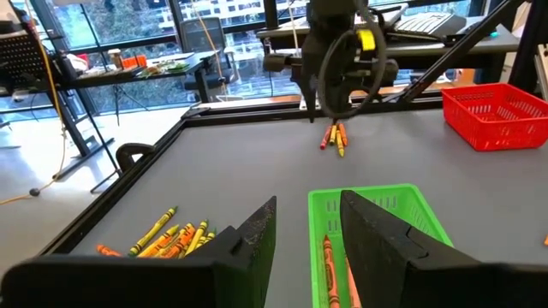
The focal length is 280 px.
The point at column 187, row 158 is more remote from the camera than the point at column 495, row 180 by 169 millimeters.
Of the point at column 487, row 212 and the point at column 409, row 20, the more remote from the camera is the point at column 409, row 20.
The point at column 447, row 130 lies at roughly 491 millimeters from the camera.
The point at column 188, row 23 lies at roughly 3090 millimeters from the camera.
The distance between the camera and the point at column 44, row 136 comes out to 3237 millimeters.
distance from the point at column 44, row 136 to the point at column 188, row 23 is roughly 2168 millimeters
